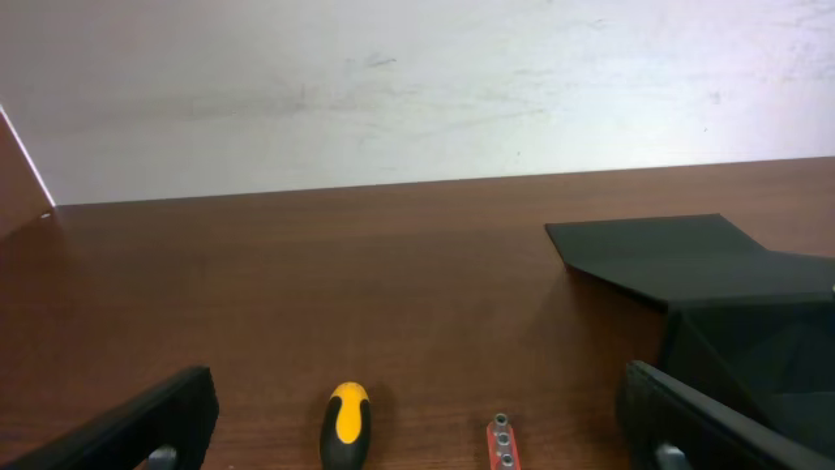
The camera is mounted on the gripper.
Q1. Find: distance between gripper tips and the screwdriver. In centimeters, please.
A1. Measured at the fingertips, my distance to the screwdriver is 17.4 centimeters.

